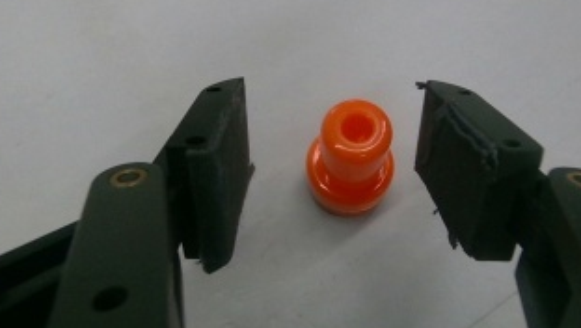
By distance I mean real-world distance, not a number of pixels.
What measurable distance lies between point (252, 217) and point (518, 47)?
4.46 inches

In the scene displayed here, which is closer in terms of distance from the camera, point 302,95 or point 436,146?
point 436,146

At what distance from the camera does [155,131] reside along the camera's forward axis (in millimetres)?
139

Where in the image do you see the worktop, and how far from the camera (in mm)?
(99, 12), 161 mm

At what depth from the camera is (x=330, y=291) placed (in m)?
0.116

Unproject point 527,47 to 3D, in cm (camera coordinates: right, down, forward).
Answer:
(8.7, -4.3, 14.3)

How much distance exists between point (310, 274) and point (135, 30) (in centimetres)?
11.3

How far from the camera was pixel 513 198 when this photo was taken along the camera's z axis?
75 mm

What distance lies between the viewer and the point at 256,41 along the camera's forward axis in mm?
151

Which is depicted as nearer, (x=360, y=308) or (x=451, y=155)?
(x=451, y=155)

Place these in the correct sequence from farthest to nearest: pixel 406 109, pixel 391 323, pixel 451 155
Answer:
1. pixel 406 109
2. pixel 391 323
3. pixel 451 155

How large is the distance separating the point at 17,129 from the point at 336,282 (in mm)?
120

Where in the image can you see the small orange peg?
(351, 157)

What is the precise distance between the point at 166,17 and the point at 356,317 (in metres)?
0.128

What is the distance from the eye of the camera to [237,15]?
0.511 ft

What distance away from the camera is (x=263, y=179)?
5.11 inches

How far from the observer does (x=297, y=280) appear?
0.386 ft

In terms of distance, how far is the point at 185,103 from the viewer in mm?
142

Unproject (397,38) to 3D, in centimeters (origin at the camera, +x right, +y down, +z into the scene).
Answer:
(4.0, -4.7, 14.7)
